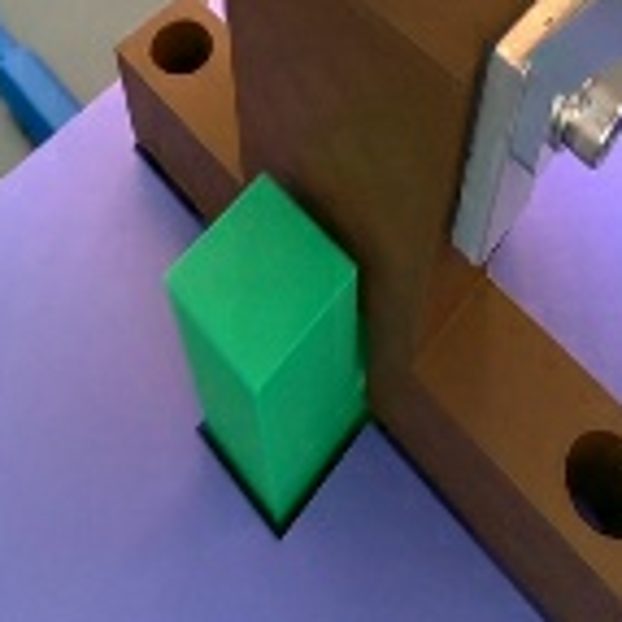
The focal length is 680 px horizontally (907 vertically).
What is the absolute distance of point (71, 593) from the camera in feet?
0.574

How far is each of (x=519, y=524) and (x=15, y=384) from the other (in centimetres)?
14.0

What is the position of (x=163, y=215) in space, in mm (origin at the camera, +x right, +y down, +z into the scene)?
(-48, -23, 220)

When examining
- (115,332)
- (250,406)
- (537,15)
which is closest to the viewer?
(537,15)

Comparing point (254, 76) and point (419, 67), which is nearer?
point (419, 67)

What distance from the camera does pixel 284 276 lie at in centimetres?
14.3

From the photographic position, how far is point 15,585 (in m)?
0.176

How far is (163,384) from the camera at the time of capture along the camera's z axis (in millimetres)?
197

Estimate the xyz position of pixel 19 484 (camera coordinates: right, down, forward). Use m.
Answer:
(-0.078, 0.035, 0.186)

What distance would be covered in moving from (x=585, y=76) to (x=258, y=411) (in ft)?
0.250

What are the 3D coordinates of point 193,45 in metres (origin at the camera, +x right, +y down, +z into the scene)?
(-0.039, -0.067, 0.224)

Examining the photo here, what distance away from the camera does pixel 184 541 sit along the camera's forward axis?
18.0 cm

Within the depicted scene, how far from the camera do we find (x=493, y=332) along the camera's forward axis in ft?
0.565

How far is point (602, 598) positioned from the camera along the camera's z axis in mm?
149

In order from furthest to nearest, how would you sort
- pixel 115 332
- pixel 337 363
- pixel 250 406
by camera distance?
pixel 115 332 > pixel 337 363 > pixel 250 406

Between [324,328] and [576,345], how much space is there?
0.093 metres

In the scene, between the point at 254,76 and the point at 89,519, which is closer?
the point at 254,76

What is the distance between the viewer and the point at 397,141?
0.126 meters

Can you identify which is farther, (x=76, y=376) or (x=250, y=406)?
(x=76, y=376)

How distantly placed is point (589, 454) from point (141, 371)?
0.400 feet

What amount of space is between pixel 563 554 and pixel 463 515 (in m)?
0.031

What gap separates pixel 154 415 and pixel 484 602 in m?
0.095

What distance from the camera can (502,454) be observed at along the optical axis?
6.22 inches
